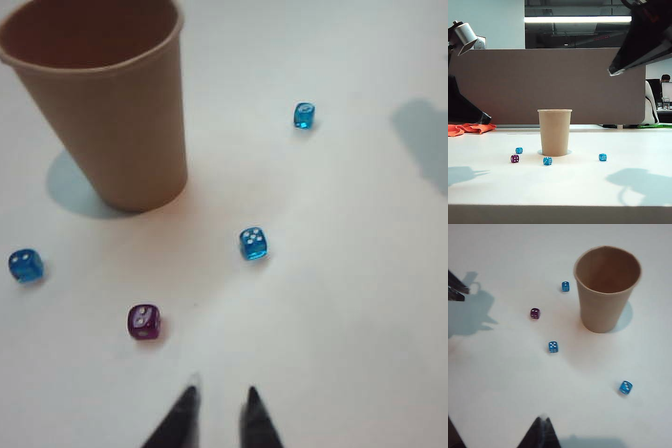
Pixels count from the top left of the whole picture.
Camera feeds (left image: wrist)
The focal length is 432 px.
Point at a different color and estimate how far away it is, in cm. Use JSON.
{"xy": [144, 322], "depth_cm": 18.9}
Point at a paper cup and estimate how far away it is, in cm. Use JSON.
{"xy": [106, 106], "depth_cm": 17.5}
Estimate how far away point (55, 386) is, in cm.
18.5
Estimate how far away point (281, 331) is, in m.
0.197
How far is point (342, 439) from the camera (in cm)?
17.0
